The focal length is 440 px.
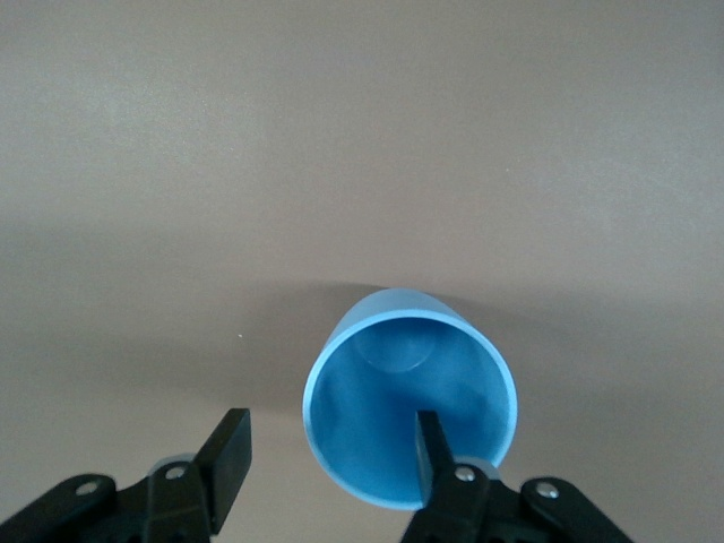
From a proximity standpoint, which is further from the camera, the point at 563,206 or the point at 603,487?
the point at 603,487

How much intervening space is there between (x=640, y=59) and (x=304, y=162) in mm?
192

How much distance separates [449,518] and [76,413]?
0.274 meters

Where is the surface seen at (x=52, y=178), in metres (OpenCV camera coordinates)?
(-0.181, -0.055, 0.251)

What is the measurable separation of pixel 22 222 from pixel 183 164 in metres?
0.104

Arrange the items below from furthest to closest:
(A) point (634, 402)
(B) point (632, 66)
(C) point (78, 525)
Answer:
(A) point (634, 402) → (B) point (632, 66) → (C) point (78, 525)

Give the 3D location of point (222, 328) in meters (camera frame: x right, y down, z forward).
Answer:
(-0.086, 0.033, 0.264)

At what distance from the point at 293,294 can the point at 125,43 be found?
0.167 metres

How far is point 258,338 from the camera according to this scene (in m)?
0.264

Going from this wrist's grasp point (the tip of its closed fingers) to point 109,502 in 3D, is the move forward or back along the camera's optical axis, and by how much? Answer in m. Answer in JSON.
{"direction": "back", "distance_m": 0.060}

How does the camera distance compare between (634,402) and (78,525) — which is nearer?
(78,525)

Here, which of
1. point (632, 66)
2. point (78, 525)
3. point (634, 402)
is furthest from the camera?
point (634, 402)

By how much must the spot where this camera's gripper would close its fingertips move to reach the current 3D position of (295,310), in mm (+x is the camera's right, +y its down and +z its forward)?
(-30, -38, 98)

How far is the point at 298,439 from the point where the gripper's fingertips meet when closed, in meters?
0.124

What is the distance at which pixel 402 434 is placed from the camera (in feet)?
0.698

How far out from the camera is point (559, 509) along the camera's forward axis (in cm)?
9.8

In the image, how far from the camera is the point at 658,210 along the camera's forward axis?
249 mm

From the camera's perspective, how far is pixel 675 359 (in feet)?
0.863

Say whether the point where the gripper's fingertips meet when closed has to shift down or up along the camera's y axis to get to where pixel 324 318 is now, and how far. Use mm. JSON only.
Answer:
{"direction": "up", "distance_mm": 33}

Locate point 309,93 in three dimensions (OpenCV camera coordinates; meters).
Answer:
(-0.031, -0.100, 0.241)

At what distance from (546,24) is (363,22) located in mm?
99

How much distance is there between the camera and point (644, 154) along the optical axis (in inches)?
9.60

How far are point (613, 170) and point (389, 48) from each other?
0.143 m

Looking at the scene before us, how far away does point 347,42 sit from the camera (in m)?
0.237

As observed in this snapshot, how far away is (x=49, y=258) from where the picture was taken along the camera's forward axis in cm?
25.9

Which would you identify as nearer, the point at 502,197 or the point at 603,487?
the point at 502,197

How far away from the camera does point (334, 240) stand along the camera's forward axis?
254 millimetres
